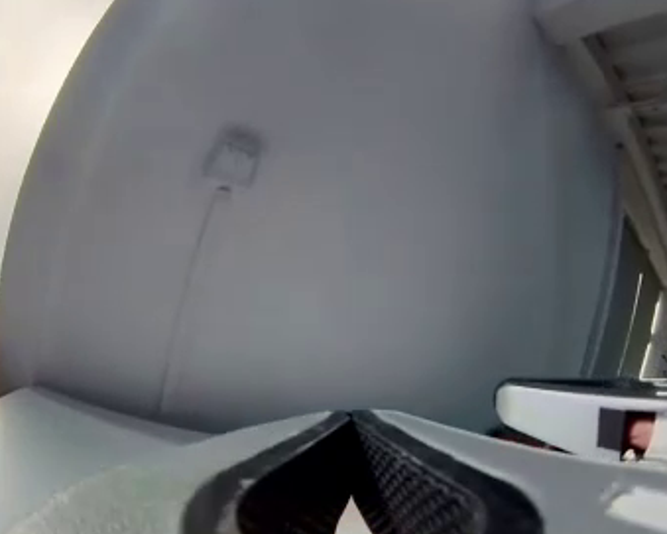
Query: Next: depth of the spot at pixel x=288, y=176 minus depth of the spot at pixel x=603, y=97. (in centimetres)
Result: -47.1
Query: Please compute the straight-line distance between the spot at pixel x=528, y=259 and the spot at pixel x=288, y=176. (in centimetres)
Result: 87.9
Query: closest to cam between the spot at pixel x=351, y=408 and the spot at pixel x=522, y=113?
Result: spot at pixel x=351, y=408
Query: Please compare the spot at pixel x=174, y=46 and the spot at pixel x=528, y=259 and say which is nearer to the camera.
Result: spot at pixel x=174, y=46
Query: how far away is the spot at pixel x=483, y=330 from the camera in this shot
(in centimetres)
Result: 86.5
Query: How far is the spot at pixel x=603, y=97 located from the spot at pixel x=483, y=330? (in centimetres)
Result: 143.0
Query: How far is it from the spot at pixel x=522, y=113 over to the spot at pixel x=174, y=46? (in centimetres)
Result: 106.9
